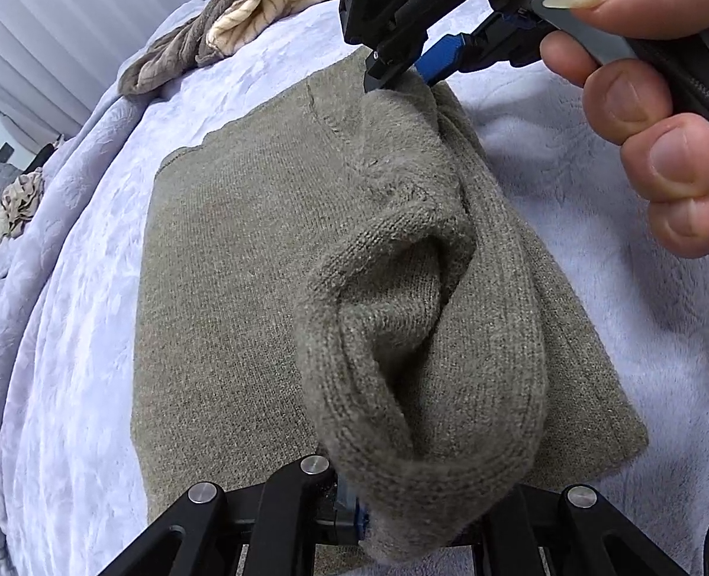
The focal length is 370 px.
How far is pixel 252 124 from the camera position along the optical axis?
223 millimetres

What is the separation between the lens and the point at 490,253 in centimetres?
9.8

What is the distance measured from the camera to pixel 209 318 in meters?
0.139

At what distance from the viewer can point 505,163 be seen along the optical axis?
6.18 inches

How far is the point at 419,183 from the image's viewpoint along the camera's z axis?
4.33 inches

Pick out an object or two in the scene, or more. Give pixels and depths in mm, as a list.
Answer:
- olive-brown knitted sweater (229, 264): 151 mm

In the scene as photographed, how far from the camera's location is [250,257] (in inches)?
5.86

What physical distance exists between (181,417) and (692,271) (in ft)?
0.669

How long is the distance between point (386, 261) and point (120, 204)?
0.381 metres

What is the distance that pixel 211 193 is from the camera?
18.2cm

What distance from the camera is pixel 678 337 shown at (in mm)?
89

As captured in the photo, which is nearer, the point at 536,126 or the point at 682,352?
the point at 682,352

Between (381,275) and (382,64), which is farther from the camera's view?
(382,64)

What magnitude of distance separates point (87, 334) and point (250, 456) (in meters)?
0.296

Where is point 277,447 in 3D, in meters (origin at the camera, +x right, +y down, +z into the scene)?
(-0.026, 0.051, 0.110)

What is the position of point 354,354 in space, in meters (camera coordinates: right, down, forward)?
(0.000, 0.015, 0.083)

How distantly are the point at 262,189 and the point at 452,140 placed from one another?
0.298 feet

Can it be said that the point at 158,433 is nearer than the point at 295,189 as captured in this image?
Yes
